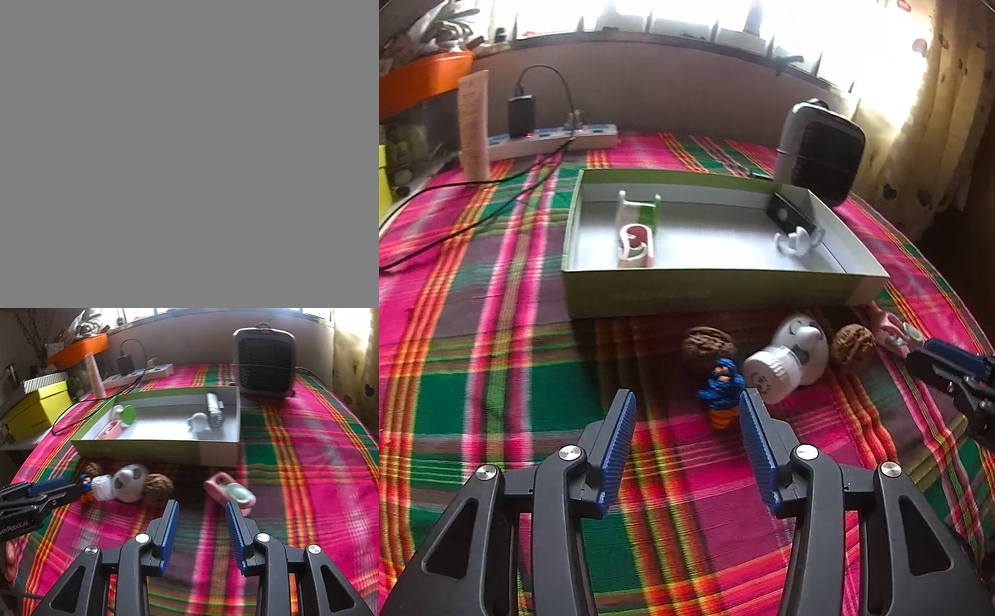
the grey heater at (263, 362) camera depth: 9 inches
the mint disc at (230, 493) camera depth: 5 inches
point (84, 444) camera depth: 9 inches
